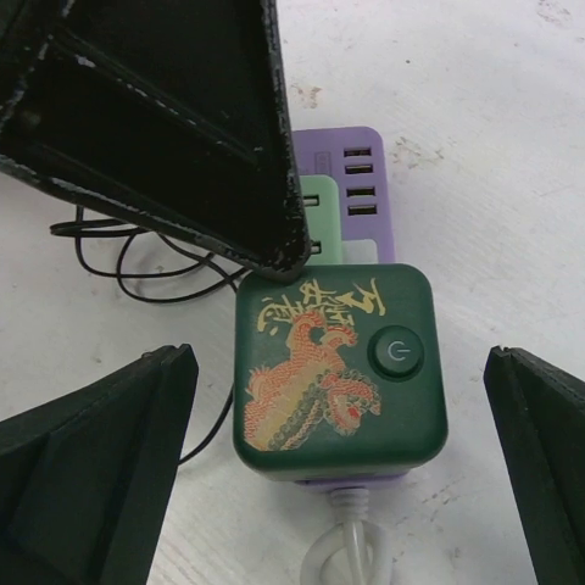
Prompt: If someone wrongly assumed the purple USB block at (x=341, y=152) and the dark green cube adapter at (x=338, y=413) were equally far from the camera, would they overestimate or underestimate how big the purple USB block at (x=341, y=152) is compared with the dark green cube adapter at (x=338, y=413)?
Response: underestimate

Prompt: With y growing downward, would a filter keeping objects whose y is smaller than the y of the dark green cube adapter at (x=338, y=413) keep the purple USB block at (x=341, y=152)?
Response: yes

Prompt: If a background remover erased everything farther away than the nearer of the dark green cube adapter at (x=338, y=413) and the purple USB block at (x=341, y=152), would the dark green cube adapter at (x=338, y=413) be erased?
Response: no

